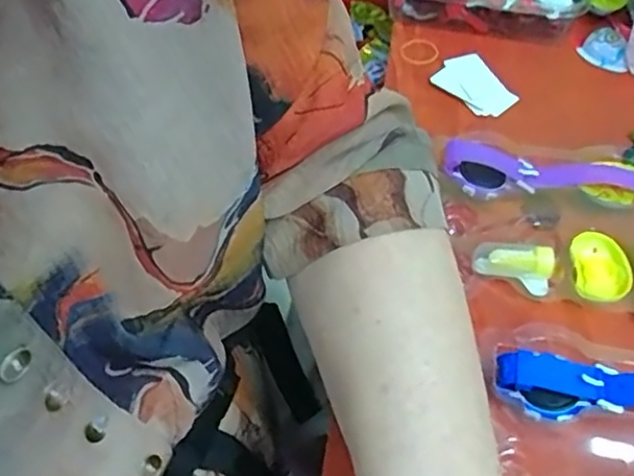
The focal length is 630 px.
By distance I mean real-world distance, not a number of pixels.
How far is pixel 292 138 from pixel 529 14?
331mm

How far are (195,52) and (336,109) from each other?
0.06m

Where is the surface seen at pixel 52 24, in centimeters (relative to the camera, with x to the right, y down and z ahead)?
(-8.0, -6.5, 19.1)

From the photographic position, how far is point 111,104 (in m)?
0.20

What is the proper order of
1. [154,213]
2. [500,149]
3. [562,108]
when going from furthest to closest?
[562,108]
[500,149]
[154,213]

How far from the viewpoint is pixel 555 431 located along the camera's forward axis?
329mm

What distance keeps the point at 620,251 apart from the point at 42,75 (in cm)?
32.6

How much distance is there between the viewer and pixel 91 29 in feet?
0.62

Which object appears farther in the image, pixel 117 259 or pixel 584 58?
pixel 584 58

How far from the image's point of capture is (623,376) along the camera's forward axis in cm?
31.8

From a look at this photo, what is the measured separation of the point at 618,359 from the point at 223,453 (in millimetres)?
226

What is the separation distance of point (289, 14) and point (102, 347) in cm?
16.0

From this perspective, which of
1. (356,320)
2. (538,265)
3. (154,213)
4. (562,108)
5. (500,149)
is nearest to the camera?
(154,213)

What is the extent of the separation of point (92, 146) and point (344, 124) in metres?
0.10

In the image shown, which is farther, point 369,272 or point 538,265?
point 538,265

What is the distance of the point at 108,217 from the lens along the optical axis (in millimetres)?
232

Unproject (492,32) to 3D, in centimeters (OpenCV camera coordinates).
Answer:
(14.7, -17.1, 52.3)

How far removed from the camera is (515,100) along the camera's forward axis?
48.2cm

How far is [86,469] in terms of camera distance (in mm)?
268

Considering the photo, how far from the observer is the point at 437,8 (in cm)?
53.3

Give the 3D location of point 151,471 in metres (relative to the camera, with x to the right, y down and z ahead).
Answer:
(-0.076, 0.108, 0.291)

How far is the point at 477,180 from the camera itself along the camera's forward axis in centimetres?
40.6
